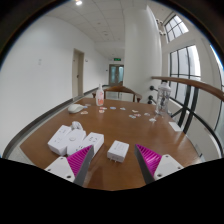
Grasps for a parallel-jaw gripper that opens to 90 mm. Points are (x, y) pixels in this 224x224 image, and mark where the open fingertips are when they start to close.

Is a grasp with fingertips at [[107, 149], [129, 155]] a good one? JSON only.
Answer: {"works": true}

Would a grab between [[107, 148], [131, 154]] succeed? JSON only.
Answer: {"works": true}

